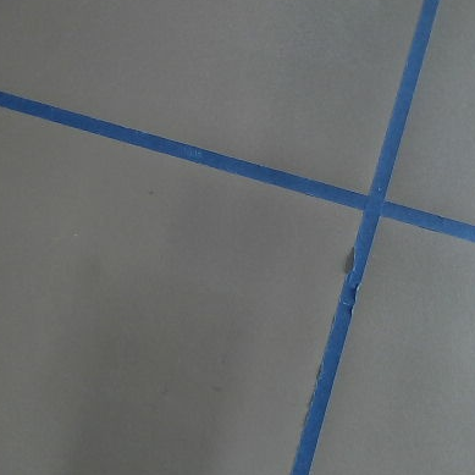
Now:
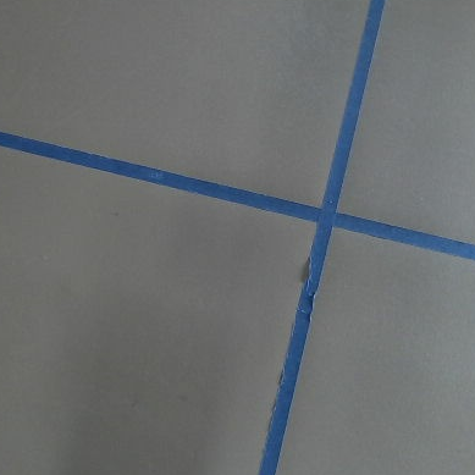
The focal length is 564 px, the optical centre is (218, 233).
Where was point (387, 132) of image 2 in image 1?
[442, 117]
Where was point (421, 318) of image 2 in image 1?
[470, 316]
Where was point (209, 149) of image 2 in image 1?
[252, 128]
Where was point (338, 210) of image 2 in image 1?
[387, 198]
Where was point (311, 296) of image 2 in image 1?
[355, 288]
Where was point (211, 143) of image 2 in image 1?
[254, 121]
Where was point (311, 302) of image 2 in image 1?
[354, 294]
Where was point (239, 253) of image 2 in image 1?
[280, 239]
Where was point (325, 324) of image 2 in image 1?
[368, 318]
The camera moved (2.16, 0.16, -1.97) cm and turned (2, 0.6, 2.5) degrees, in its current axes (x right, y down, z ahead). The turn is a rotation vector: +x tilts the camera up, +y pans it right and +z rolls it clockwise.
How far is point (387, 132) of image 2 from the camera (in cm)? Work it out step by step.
Same point in image 1: (442, 117)
Lens distortion: small
Corrected for the turn = (442, 117) rotated by (-2, -0.6, -2.5) degrees = (429, 128)
Disparity in x = 429 − 387 = 42 px
Pixels from centre = 429 − 218 = 211 px
Depth = (focal length × move right − pixels from centre × move ahead) ÷ disparity = (564 × 2.16 − 211 × (-1.97)) ÷ 42 = (1218.24 − (-415.67)) ÷ 42 = 1633.91 ÷ 42 = 38.9 cm
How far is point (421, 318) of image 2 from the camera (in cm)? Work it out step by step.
Same point in image 1: (470, 316)
Lens distortion: small
Corrected for the turn = (470, 316) rotated by (-2, -0.6, -2.5) degrees = (468, 325)
Disparity in x = 468 − 421 = 47 px
Pixels from centre = 468 − 218 = 250 px
Depth = (focal length × move right − pixels from centre × move ahead) ÷ disparity = (564 × 2.16 − 250 × (-1.97)) ÷ 47 = (1218.24 − (-492.5)) ÷ 47 = 1710.74 ÷ 47 = 36.4 cm
